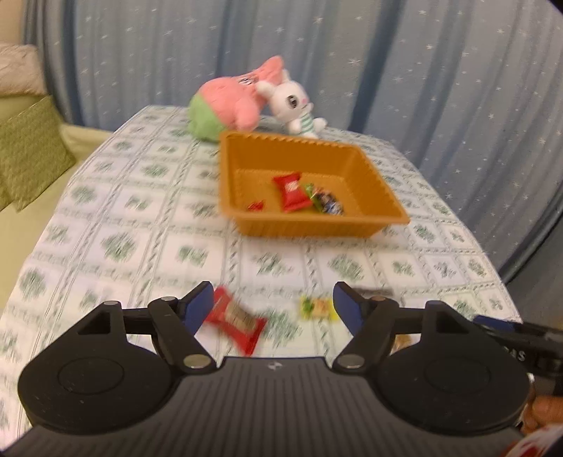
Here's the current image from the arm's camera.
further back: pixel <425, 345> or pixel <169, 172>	pixel <169, 172>
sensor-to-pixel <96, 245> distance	28.5 cm
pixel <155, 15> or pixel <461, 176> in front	pixel <155, 15>
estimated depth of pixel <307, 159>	48.1 cm
